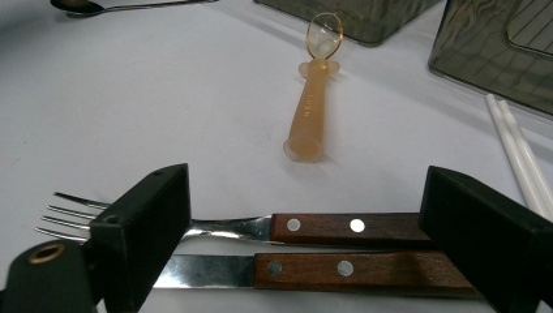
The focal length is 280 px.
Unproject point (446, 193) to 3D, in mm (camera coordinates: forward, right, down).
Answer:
(81, 49, 11)

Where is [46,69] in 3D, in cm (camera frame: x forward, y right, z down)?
(25.3, -20.7, -7.8)

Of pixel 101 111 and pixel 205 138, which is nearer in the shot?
pixel 205 138

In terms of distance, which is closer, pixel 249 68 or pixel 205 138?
pixel 205 138

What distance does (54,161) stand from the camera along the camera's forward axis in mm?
178

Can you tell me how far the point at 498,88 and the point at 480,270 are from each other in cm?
13.7

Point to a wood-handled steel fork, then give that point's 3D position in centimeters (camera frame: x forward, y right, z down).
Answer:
[261, 227], at (12.7, -0.7, 3.2)

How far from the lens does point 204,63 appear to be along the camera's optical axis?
0.226 metres

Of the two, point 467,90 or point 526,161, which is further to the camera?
point 467,90

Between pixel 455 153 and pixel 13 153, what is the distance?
0.889 feet

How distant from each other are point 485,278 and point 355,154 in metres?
0.090

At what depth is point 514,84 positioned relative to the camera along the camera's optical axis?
0.508 feet

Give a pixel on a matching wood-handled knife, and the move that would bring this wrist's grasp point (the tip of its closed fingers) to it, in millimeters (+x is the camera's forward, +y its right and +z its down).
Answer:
(313, 269), offset (-3, 6, 37)

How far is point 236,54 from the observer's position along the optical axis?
0.228 metres

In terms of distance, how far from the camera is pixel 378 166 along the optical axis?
0.480 feet

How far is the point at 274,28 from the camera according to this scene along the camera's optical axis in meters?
0.245

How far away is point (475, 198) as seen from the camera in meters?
0.071

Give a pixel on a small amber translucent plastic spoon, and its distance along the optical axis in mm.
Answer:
(314, 108), 160 mm

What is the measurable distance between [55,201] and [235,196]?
0.341 feet

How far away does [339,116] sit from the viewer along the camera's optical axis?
0.171 meters
